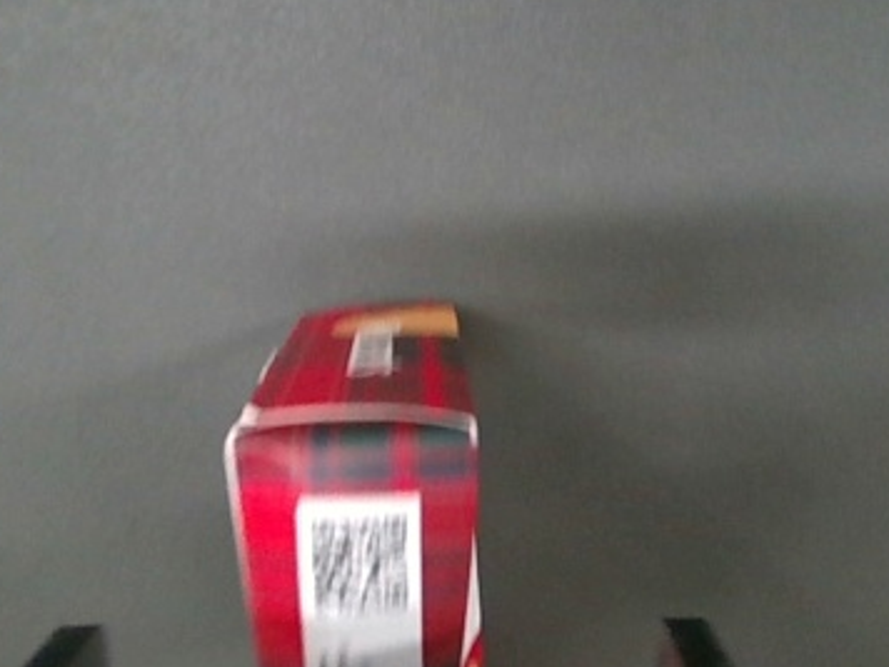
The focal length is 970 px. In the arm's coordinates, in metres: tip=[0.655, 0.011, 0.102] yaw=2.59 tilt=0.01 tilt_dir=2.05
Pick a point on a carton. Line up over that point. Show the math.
Carton: at (368, 585)
Going straight down, the gripper lands at: (377, 630)
Offset right in the image ≈ -0.001 m
Offset up in the image ≈ 0.013 m
Image right, in the arm's axes = (cos(yaw), sin(yaw)) = (cos(2.59), sin(2.59)) = (-0.852, 0.524)
Image up, in the arm's axes = (-sin(yaw), cos(yaw)) = (-0.524, -0.852)
Move = offset right × image right + offset up × image up = -0.001 × (-0.852, 0.524) + 0.013 × (-0.524, -0.852) = (-0.006, -0.012) m
New position = tip + move = (0.655, 0.011) + (-0.006, -0.012) = (0.649, -0.001) m
Length of the move = √((-0.006)² + (-0.012)²) = 0.013 m
Lined up to begin with (within 0.02 m)? 0.013 < 0.02, so yes
